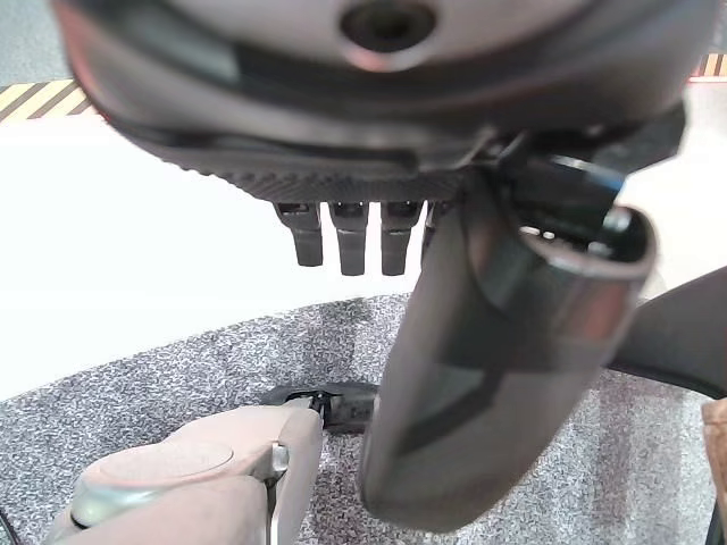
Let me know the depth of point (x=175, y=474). Roughly 16.7 cm
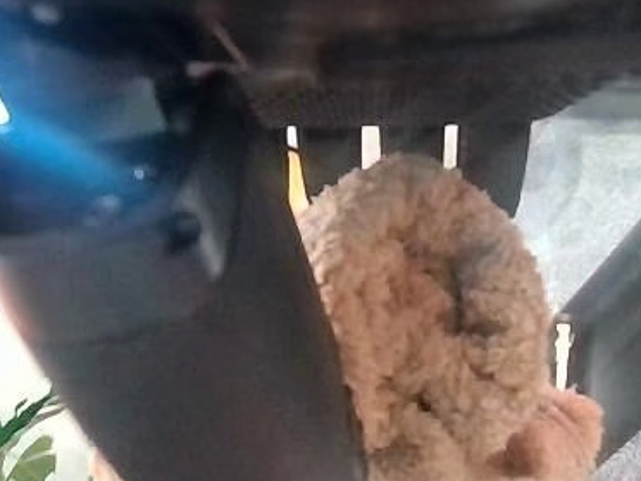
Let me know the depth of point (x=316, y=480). Roughly 7.8 cm
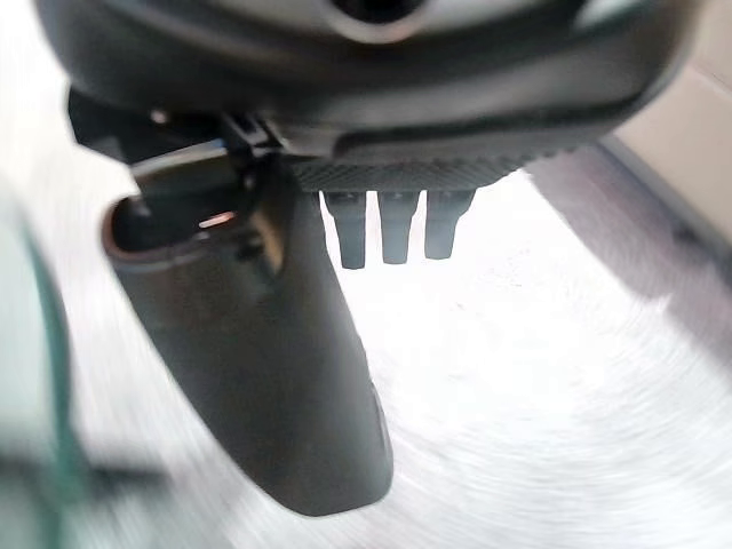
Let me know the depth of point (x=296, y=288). Roughly 6.7 cm
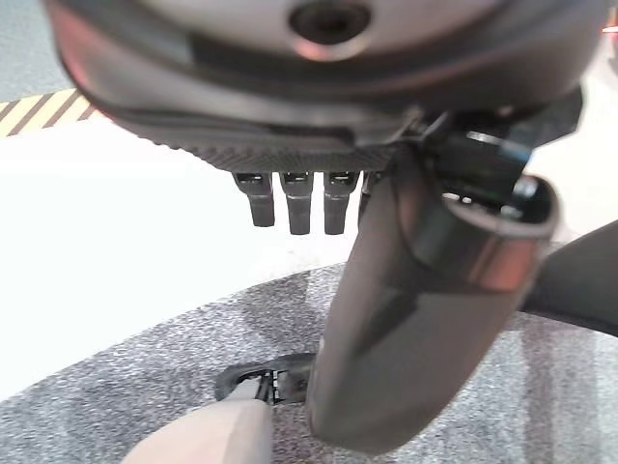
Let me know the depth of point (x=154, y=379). Roughly 43.9 cm
